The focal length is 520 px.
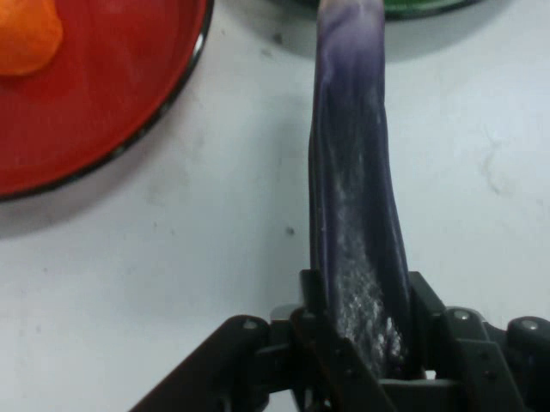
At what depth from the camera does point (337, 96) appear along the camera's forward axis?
0.195 m

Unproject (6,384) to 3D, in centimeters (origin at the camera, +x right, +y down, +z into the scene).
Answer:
(-14.3, 9.5, 27.8)

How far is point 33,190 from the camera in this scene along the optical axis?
0.264 metres

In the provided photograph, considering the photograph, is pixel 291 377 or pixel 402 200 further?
pixel 402 200

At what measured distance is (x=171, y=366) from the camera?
0.906ft

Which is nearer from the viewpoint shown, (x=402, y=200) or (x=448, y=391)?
(x=448, y=391)

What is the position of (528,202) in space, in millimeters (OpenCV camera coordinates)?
(136, -2, 283)

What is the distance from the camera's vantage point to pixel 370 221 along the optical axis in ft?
0.580

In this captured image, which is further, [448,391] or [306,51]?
[306,51]

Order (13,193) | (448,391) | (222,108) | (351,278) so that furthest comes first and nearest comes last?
1. (222,108)
2. (13,193)
3. (351,278)
4. (448,391)

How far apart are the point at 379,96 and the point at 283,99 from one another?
11.3cm

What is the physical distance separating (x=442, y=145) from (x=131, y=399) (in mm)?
216

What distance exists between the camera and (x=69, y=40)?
0.315 m

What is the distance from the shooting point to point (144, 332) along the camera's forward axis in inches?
11.00

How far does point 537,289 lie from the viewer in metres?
0.273

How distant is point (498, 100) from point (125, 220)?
0.723ft

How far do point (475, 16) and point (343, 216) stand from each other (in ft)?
0.641

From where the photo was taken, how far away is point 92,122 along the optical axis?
0.298m

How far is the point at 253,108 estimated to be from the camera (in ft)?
0.990

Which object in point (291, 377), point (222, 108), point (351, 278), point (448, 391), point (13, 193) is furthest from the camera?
point (222, 108)

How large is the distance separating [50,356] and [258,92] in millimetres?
185

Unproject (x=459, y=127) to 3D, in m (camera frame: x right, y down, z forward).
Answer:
(0.103, -0.044, 0.293)

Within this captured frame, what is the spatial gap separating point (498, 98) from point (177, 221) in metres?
0.194
